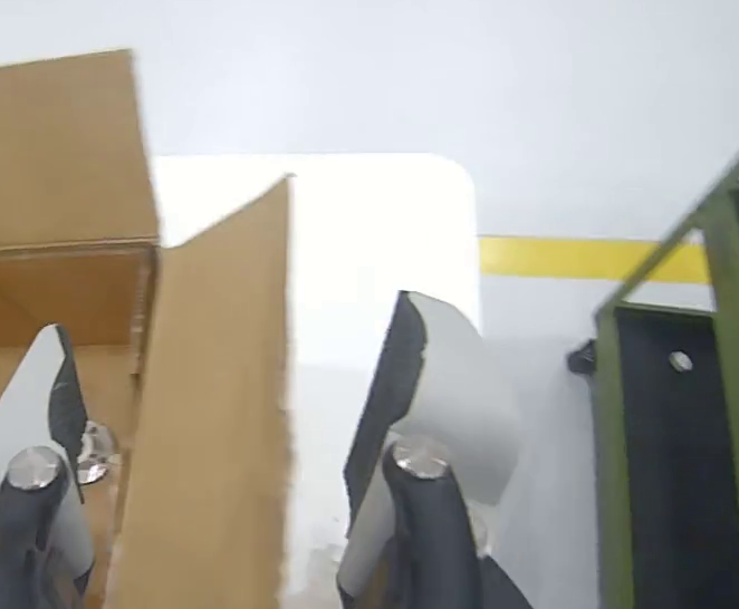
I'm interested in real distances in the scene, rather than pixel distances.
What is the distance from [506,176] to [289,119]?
56.4 centimetres

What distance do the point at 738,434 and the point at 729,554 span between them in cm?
34.5

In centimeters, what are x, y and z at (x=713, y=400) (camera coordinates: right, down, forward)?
(57.2, 16.3, 102.9)

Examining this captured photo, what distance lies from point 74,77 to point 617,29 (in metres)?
1.712

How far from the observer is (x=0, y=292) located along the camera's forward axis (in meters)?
0.381

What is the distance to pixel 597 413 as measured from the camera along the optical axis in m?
1.130

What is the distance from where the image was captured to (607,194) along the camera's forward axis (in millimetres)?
1379

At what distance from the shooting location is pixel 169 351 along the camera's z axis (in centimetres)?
30.3

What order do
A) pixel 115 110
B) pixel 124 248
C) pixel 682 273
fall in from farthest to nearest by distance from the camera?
pixel 682 273 → pixel 124 248 → pixel 115 110

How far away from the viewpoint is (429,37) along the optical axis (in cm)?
161.1

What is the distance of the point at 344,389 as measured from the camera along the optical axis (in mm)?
475

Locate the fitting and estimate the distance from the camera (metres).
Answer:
(98, 445), 0.424 metres

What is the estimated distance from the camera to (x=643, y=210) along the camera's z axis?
4.481 ft

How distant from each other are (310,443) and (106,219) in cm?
24.5

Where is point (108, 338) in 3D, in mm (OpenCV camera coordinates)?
(-243, 30, 462)

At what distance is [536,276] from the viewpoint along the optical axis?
1.265m

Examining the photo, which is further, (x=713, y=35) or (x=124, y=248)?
(x=713, y=35)

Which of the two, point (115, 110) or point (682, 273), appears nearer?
point (115, 110)
